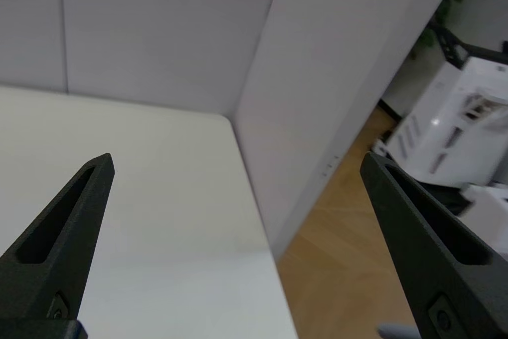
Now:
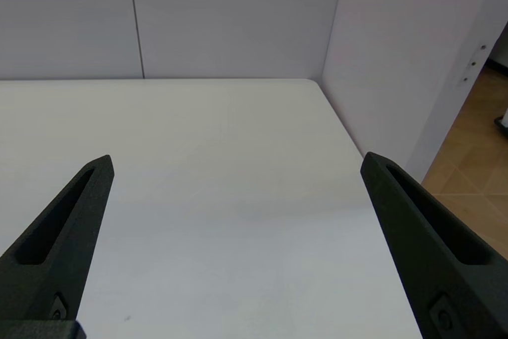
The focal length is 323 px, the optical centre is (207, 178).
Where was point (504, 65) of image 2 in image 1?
[384, 100]
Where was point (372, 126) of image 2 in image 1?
[262, 181]
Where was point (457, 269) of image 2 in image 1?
on the gripper
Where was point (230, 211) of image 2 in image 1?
[137, 252]
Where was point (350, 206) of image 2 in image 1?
[235, 252]
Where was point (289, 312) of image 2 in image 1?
out of view
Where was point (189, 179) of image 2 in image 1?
[102, 217]
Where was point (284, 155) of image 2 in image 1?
[190, 197]
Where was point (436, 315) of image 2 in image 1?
on the gripper
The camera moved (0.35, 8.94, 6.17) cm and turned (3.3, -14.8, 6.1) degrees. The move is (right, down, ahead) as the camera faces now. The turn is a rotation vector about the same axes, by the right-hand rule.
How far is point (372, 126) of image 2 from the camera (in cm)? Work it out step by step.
Match in image 1: (262, 181)
Lens distortion: small
With the camera's turn undone = (262, 181) rotated by (-3.3, 14.8, -6.1) degrees = (355, 190)
Shift in y = 190 - 126 = 64 px
Pixels from centre = 190 - 178 = 12 px
Depth = (focal length * move down - pixels from centre * move ahead) / shift = (323 * 8.94 - 12 * 6.17) / 64 = (2887.62 - 74.04) / 64 = 2813.58 / 64 = 44.0 cm
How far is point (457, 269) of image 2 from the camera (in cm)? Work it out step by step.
Match in image 1: it moves with the camera, so can't triangulate
Depth ~ 7.3 cm
